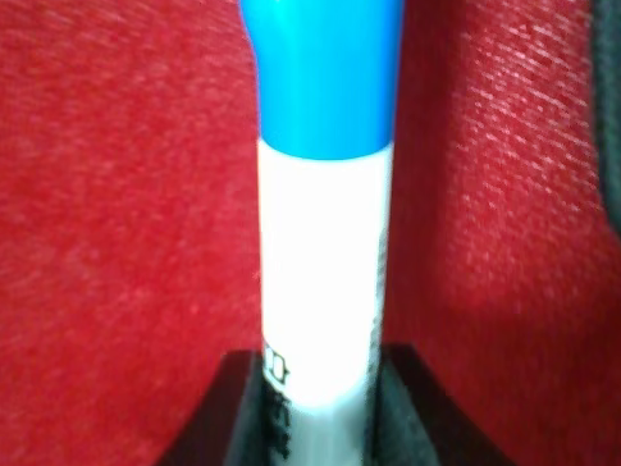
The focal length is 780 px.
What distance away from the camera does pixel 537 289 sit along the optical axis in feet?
0.465

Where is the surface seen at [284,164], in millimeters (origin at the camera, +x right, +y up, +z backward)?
(-3, 8, -87)

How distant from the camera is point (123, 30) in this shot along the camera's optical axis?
4.54 inches

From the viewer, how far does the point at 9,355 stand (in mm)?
149

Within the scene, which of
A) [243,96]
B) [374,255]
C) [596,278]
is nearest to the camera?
[374,255]

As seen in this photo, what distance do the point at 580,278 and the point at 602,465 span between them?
1.82 inches

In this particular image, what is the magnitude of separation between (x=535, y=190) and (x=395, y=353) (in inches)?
1.71

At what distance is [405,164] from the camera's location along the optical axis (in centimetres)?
12.9

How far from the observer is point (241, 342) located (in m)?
0.146

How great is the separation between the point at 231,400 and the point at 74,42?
0.060 m

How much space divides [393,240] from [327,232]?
1.89 inches

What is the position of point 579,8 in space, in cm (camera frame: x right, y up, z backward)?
(3.9, 3.3, -11.6)

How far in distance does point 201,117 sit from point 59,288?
4.4 cm

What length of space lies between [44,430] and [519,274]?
0.099m

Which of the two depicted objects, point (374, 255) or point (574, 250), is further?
point (574, 250)

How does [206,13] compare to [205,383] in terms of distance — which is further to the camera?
[205,383]

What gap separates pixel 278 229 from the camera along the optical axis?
9.2 cm

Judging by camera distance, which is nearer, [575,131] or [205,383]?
[575,131]

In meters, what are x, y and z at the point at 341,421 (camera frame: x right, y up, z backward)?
(0.004, -0.024, -0.102)

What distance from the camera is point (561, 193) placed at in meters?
0.133

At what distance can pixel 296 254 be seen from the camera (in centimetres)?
9.2

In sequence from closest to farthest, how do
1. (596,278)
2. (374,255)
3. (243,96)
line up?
1. (374,255)
2. (243,96)
3. (596,278)

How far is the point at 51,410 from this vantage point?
0.157 meters
